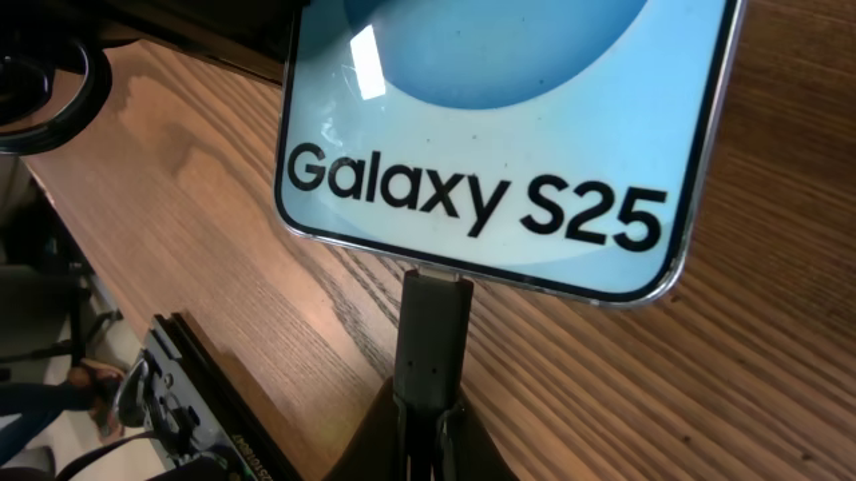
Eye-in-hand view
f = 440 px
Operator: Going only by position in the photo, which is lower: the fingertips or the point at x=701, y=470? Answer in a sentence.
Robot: The point at x=701, y=470 is lower in the photo.
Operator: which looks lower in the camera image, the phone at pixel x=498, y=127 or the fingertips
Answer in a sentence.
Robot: In the camera image, the fingertips appear lower than the phone at pixel x=498, y=127.
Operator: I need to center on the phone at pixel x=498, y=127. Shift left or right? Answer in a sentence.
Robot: Relative to the gripper, the phone at pixel x=498, y=127 is on the right.
